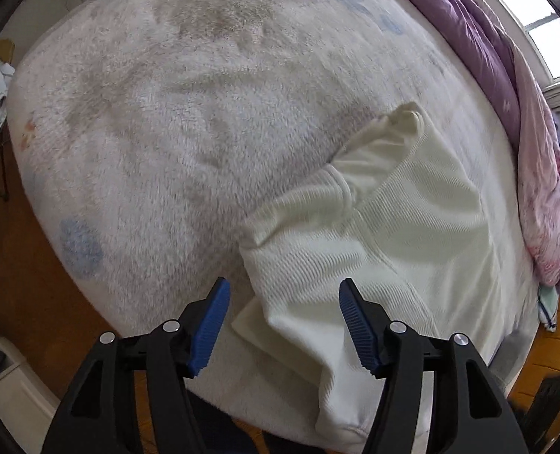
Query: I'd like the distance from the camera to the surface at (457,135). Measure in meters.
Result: About 0.298 m from the camera.
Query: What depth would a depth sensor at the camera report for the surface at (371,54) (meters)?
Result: Roughly 0.249 m from the viewpoint.
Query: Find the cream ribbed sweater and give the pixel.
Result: (404,230)
